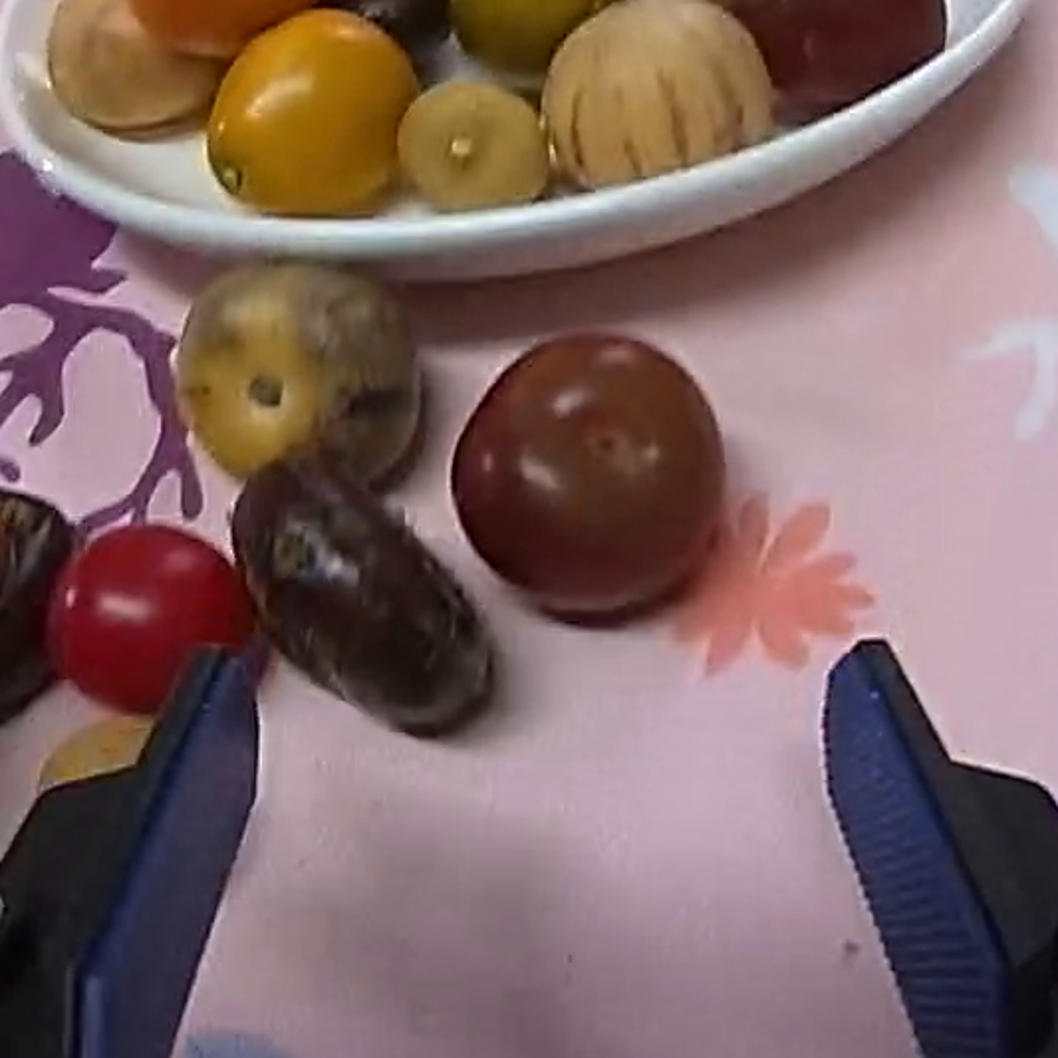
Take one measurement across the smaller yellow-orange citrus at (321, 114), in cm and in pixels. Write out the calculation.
True span ≈ 3.6 cm
Opposite edges: (215, 93), (398, 130)
Apparent span = √((398 - 215)² + (130 - 93)²) = 187 px
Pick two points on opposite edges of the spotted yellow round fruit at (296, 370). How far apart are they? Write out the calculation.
True span ≈ 4.2 cm
Opposite edges: (173, 363), (424, 378)
Apparent span = √((424 - 173)² + (378 - 363)²) = 251 px
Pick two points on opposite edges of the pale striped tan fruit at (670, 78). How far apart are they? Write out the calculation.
True span ≈ 4.1 cm
Opposite edges: (543, 118), (759, 52)
Apparent span = √((759 - 543)² + (118 - 52)²) = 226 px
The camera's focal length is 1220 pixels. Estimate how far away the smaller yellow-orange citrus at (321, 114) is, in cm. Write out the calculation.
Depth = focal length · true span / apparent span = 1220 · 3.6 / 187 = 23.5 cm
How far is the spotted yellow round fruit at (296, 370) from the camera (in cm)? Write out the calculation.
Depth = focal length · true span / apparent span = 1220 · 4.2 / 251 = 20.4 cm
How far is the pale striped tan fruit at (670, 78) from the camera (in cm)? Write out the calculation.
Depth = focal length · true span / apparent span = 1220 · 4.1 / 226 = 22.1 cm
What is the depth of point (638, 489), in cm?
16.5
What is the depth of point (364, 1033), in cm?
14.4
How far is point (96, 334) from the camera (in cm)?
23.9
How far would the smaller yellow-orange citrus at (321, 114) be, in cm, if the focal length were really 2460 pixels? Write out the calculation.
Depth = focal length · true span / apparent span = 2460 · 3.6 / 187 = 47.4 cm
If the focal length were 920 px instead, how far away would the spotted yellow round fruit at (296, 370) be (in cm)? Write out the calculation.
Depth = focal length · true span / apparent span = 920 · 4.2 / 251 = 15.4 cm
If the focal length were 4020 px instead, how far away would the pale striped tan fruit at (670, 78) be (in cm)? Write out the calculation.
Depth = focal length · true span / apparent span = 4020 · 4.1 / 226 = 72.9 cm
